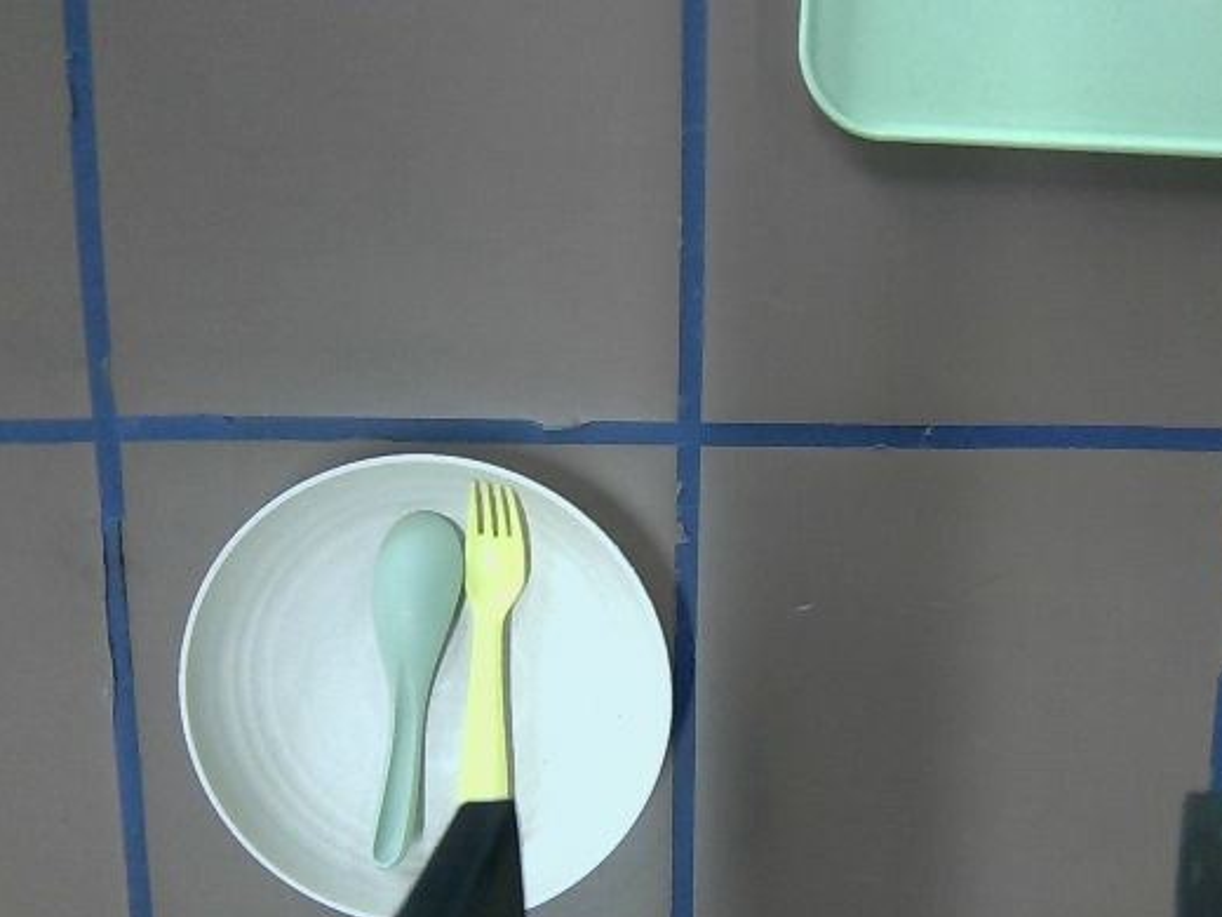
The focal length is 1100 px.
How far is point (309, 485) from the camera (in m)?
0.432
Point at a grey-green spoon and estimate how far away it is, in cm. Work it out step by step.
Position in the image: (417, 570)
Opposite edges: (418, 513), (418, 833)
Span in the image = 833 - 513 = 320 px
Actual span: about 14.0 cm
Depth = focal length * actual span / span in the image = 1100 * 14.0 / 320 = 48.1 cm
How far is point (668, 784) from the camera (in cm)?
47.9
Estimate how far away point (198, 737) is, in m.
0.446
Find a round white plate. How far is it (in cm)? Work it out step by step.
Position in the image: (283, 675)
Opposite edges: (181, 710), (667, 657)
Span in the image = sqrt((667 - 181)^2 + (710 - 657)^2) = 489 px
Actual span: about 19.6 cm
Depth = focal length * actual span / span in the image = 1100 * 19.6 / 489 = 44.1 cm
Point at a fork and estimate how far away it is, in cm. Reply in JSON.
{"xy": [497, 553], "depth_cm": 44.2}
